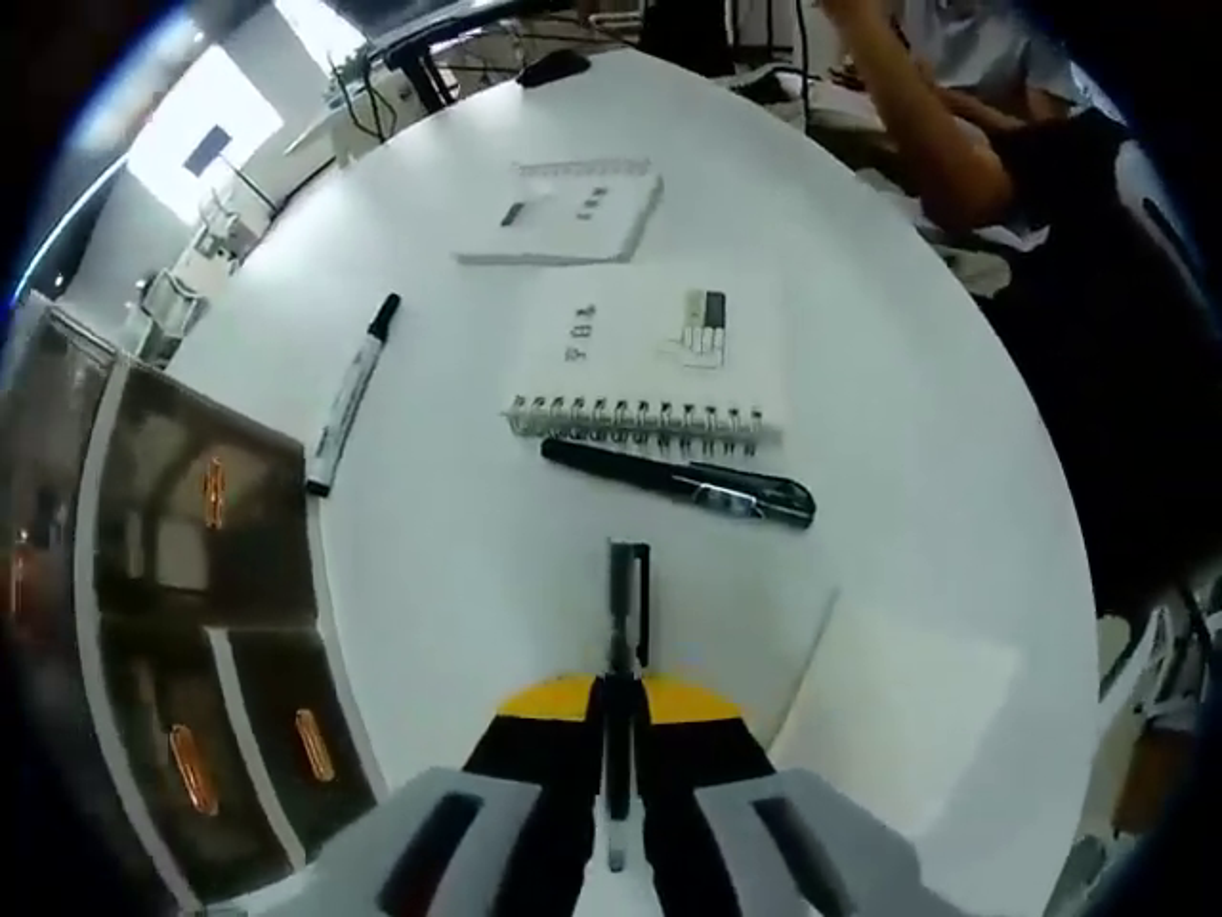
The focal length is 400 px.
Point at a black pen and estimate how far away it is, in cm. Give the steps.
Position in the image: (732, 491)
Opposite edges: (543, 456), (815, 508)
Span in pixels = sqrt((815 - 543)^2 + (508 - 456)^2) = 277 px
Actual span: about 10.3 cm
Distance from the camera = focal length * actual span / span in pixels = 400 * 10.3 / 277 = 14.9 cm
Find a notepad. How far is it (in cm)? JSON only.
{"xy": [583, 211], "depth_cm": 18.3}
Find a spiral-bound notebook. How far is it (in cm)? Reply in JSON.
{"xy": [659, 354], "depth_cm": 15.0}
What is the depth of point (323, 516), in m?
0.177
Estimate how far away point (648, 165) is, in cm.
18.6
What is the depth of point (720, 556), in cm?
13.8
